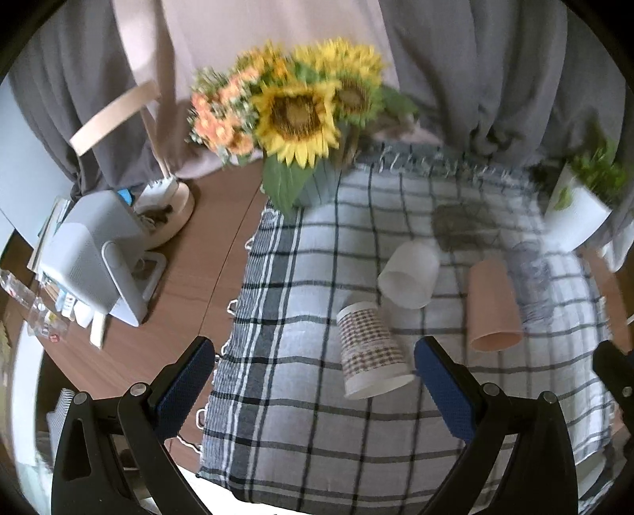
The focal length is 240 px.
[request] point (x=422, y=437) vs point (x=437, y=293), which is further away
[reply] point (x=437, y=293)
[request] Distance of the pink cup from the lens, in cm? A rough figure will do.
[reply] 22
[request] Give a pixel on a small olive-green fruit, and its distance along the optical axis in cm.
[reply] not in view
